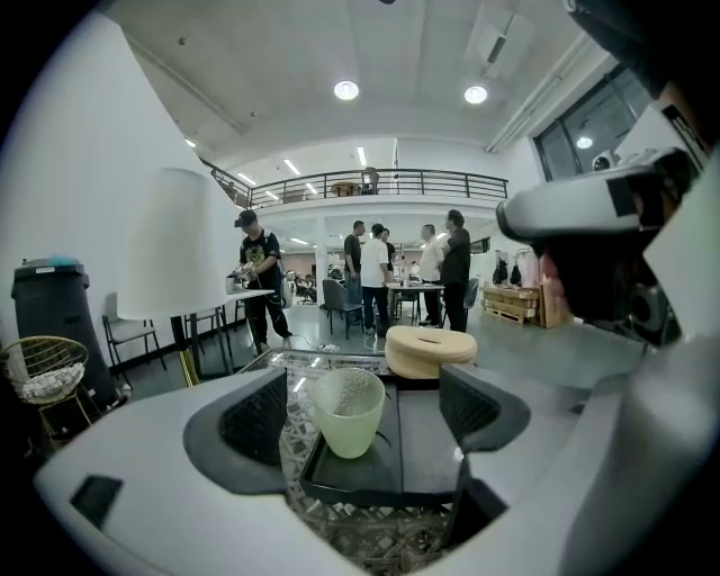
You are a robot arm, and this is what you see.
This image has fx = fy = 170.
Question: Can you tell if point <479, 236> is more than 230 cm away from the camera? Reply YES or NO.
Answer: YES

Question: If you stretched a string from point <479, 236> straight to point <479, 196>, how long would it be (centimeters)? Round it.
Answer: Around 212 cm.

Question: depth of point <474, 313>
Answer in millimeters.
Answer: Approximately 3481 mm.

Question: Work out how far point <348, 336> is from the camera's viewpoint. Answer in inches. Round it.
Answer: It's 92 in away.

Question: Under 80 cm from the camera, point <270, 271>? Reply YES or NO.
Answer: NO

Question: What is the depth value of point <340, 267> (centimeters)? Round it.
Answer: 449 cm from the camera.

